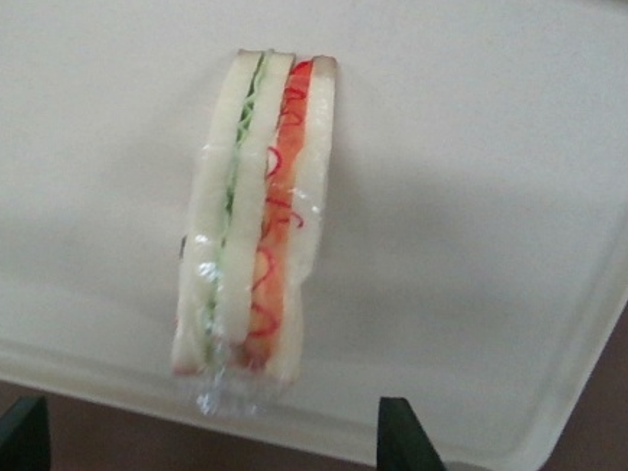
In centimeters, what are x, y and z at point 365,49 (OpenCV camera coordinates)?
(2.3, -8.4, 25.5)

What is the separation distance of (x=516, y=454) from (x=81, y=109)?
0.30 meters

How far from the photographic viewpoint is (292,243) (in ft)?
0.63

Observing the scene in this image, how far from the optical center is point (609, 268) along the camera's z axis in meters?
0.29

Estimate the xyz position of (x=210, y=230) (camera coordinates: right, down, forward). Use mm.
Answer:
(-36, -2, 188)

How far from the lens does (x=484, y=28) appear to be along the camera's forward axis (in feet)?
0.83

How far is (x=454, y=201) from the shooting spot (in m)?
0.28

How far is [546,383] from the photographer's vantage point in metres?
0.32

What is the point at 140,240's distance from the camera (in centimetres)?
27.8

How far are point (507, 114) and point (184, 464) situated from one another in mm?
259

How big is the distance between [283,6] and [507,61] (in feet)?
0.34

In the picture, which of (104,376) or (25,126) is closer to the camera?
(25,126)

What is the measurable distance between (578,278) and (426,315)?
0.253 ft

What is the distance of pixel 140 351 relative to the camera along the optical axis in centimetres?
29.9

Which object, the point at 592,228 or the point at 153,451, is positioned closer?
the point at 592,228

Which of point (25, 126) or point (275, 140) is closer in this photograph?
point (275, 140)

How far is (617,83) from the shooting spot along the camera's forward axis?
26.5 centimetres

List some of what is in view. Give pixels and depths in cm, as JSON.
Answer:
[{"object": "tray", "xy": [23, 132], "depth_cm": 25.7}]
